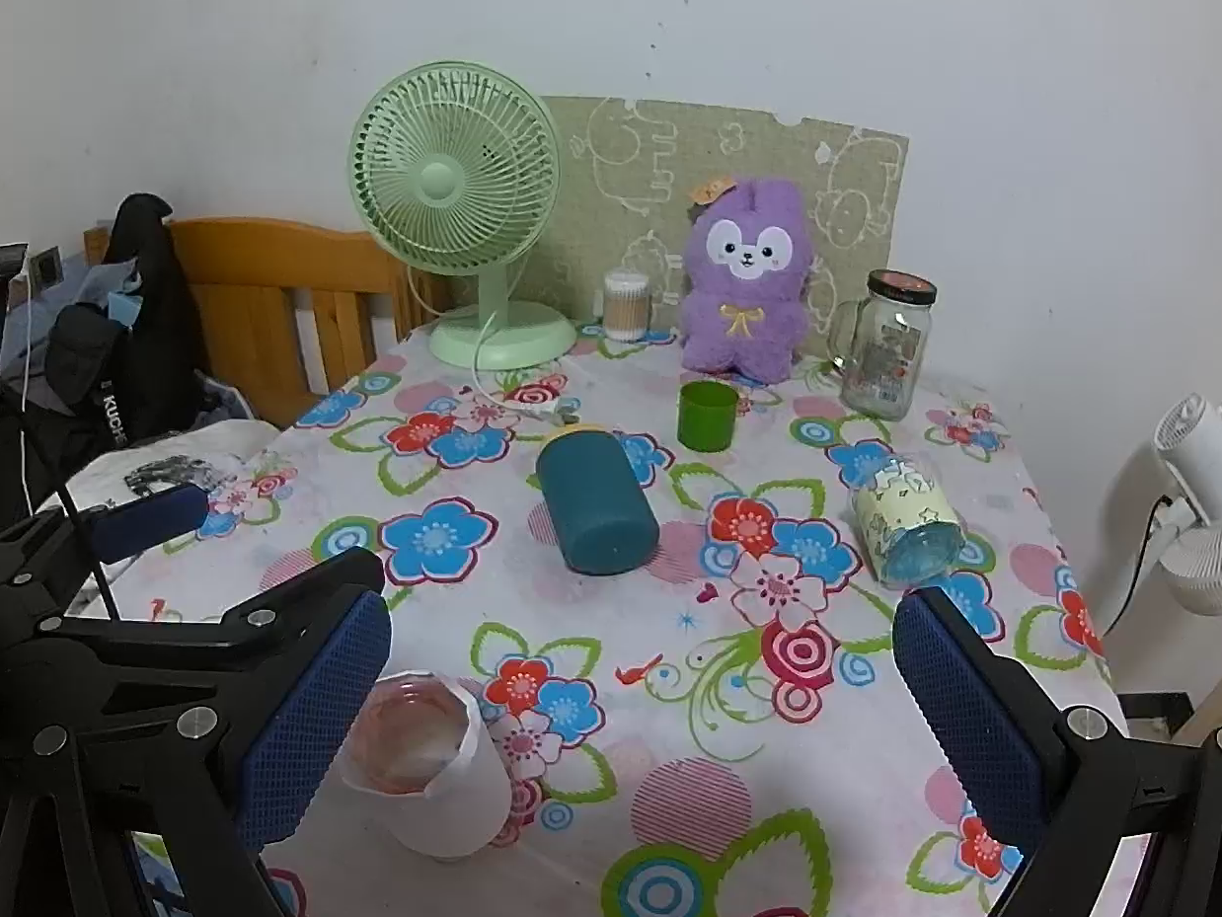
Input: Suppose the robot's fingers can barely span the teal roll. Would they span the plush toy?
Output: no
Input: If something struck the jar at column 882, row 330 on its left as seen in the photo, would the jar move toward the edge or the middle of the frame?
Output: the edge
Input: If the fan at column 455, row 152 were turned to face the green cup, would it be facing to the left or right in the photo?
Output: right
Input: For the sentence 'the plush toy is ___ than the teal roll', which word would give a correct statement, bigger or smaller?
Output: bigger
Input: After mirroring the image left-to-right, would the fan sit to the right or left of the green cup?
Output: right
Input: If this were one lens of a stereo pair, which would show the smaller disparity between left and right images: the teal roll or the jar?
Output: the jar
